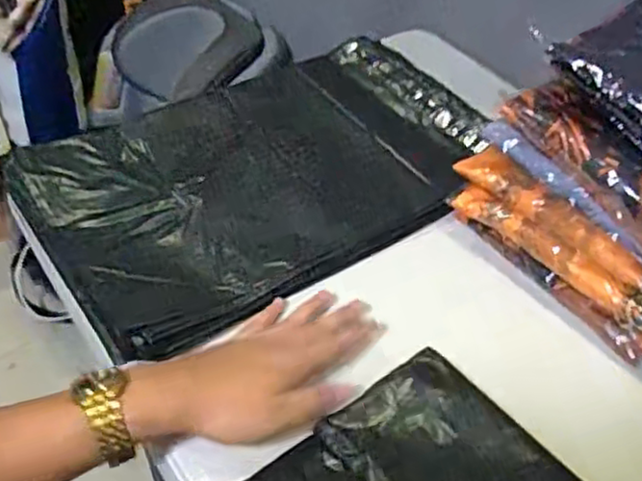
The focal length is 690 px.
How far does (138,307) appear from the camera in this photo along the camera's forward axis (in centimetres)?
60.1

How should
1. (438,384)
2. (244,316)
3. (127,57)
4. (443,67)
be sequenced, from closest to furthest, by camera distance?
(438,384) → (244,316) → (443,67) → (127,57)

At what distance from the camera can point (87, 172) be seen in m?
0.71

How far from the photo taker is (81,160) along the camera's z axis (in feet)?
2.36

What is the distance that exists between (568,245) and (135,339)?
0.38 meters

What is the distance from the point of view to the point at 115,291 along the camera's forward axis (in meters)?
0.61

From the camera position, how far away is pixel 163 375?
0.48m

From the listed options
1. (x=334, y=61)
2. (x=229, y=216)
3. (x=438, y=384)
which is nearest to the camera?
(x=438, y=384)

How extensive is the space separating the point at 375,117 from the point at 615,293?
36.2cm

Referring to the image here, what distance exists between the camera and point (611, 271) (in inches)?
22.50

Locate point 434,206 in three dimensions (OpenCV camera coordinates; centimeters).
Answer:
(11.8, -3.5, 71.3)

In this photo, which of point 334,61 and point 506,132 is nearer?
point 506,132

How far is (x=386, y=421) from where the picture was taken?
0.52 m

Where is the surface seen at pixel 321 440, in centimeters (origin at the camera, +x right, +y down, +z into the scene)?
(0.0, 14.8, 51.1)

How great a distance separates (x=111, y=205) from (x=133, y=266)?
8.4 cm

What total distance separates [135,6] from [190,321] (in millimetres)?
1101

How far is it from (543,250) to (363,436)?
0.784ft

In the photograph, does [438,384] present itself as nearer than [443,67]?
Yes

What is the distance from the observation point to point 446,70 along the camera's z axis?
0.99 m

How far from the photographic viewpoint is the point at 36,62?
1.36 metres

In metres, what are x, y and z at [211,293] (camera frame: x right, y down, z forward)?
(-0.098, 0.048, 0.619)

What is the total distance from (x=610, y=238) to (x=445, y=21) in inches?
38.77

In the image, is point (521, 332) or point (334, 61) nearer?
point (521, 332)
